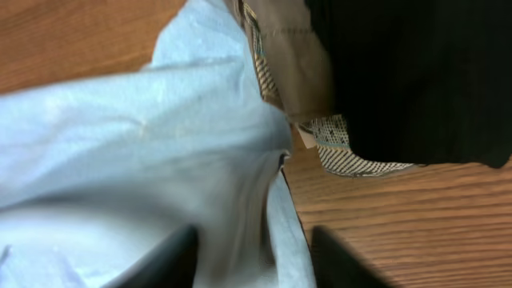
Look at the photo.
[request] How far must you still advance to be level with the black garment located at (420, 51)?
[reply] 1.5 centimetres
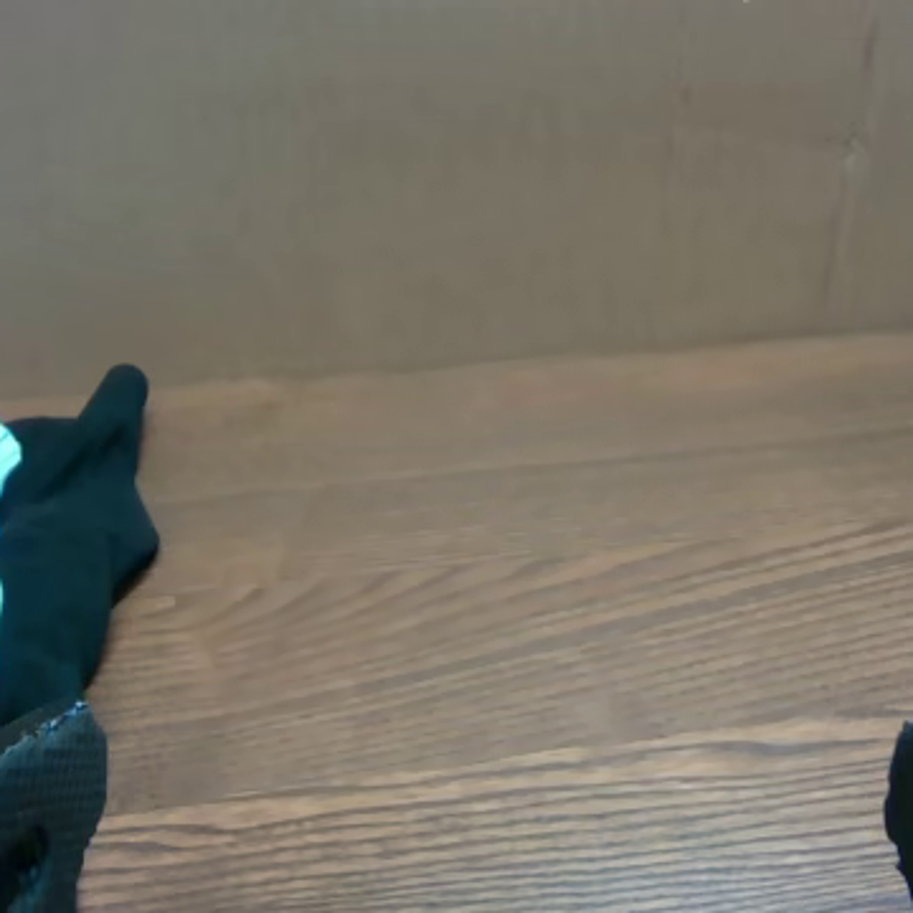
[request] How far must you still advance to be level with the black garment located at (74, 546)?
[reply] 24.4 centimetres
